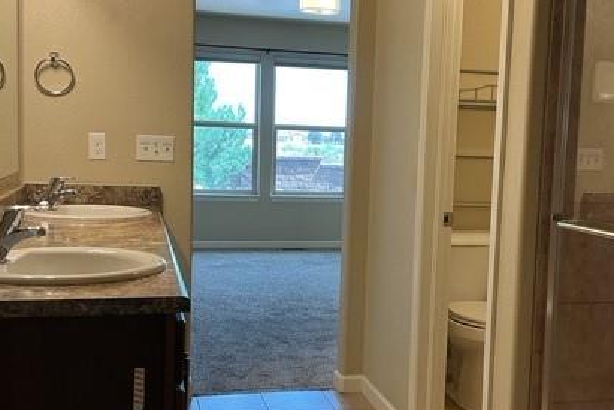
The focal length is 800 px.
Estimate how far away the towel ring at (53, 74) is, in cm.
338.5
